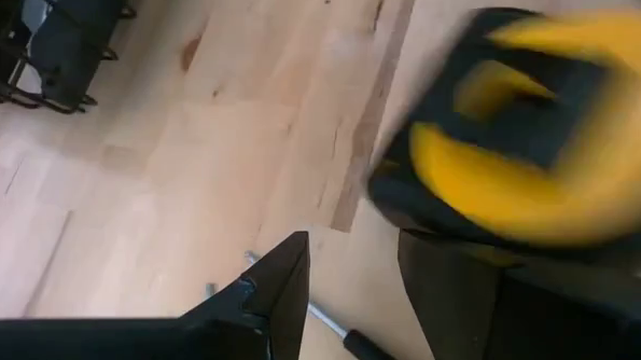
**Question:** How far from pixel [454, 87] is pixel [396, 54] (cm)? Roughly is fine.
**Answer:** Around 7 centimetres

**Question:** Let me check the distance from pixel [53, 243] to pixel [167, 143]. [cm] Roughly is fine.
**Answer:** Around 10 centimetres

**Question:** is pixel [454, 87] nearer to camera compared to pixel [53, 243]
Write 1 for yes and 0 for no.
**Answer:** 1

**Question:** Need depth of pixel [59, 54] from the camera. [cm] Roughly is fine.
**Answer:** Around 18 centimetres

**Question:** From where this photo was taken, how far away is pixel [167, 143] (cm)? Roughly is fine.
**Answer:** Around 21 centimetres

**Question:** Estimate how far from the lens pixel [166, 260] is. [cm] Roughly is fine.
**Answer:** Around 18 centimetres

